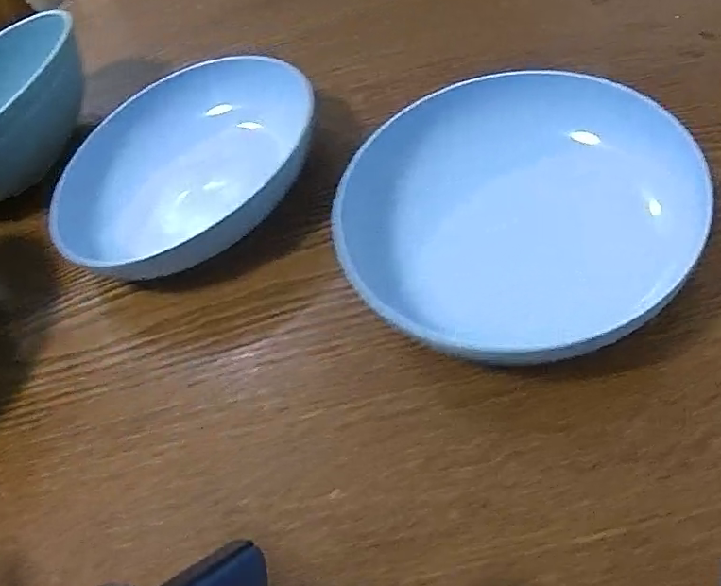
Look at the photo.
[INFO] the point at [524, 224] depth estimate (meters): 0.273
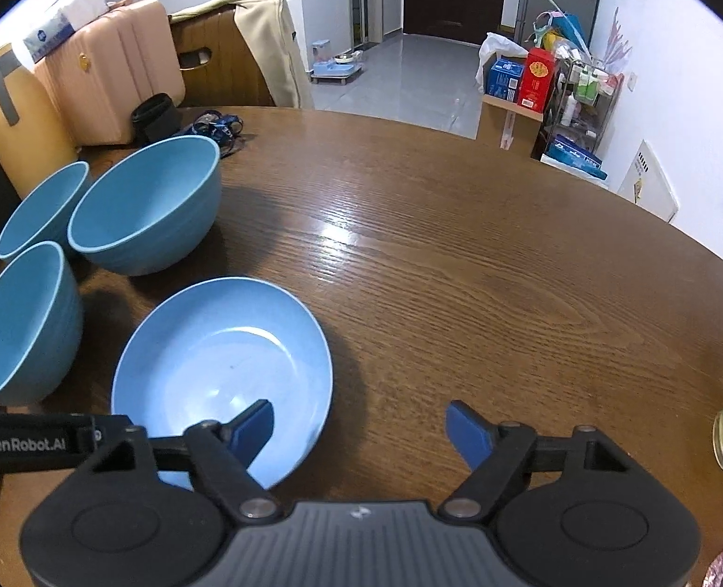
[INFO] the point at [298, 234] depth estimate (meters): 0.283
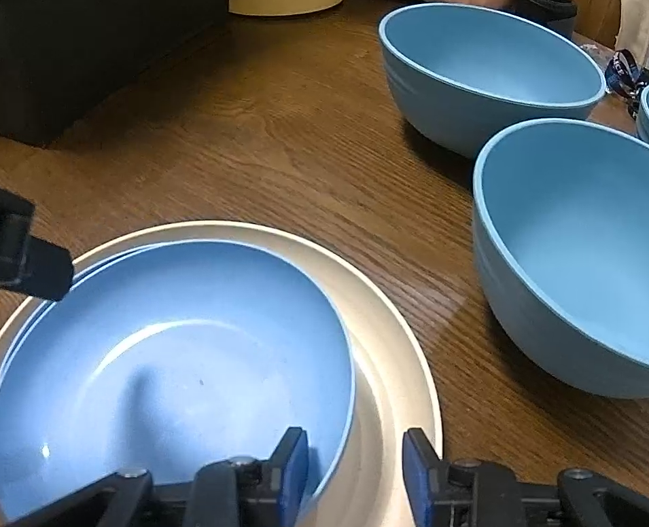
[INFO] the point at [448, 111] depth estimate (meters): 0.261
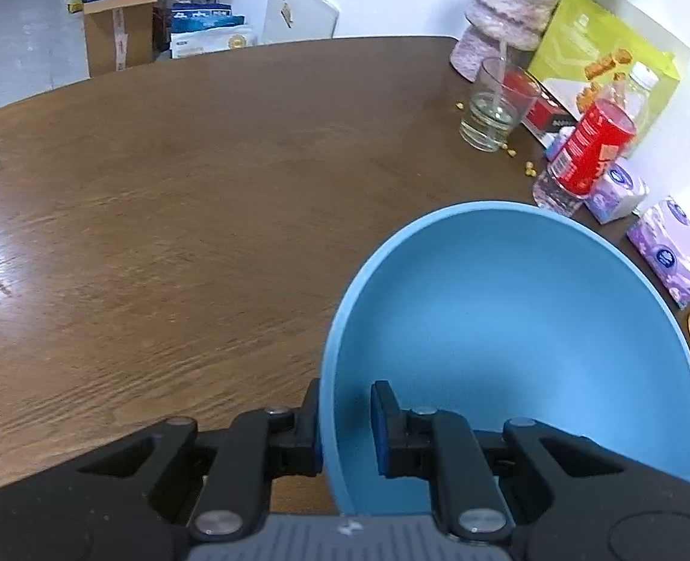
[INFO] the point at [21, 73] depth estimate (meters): 1.554
